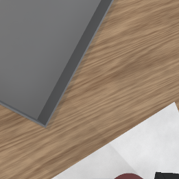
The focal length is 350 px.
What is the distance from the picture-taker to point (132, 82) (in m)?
0.51

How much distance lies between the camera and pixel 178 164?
0.56m

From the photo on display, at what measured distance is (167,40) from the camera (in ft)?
1.73

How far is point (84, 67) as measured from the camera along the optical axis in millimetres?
479
